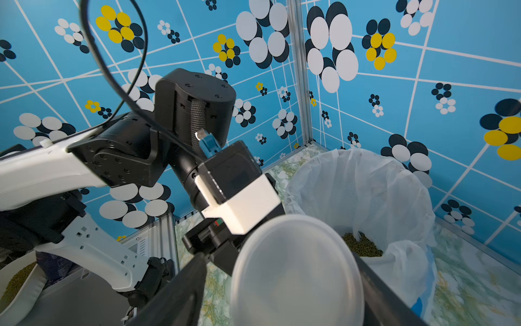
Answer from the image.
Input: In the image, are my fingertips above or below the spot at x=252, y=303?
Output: Above
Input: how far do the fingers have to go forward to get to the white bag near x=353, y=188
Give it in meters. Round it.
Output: 0.30 meters
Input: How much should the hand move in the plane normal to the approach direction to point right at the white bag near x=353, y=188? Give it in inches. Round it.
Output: Right by 8 inches; down by 7 inches
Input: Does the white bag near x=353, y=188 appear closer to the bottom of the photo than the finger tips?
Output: No
